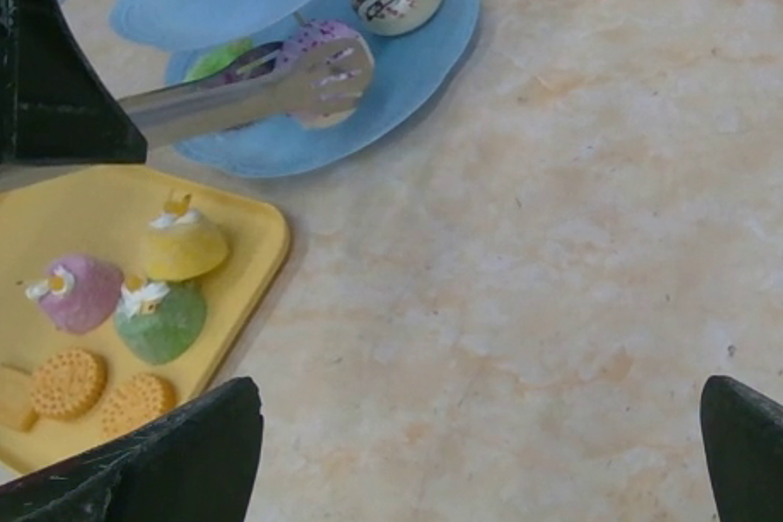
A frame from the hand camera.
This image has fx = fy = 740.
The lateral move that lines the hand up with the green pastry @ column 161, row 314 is 20.5 cm left.
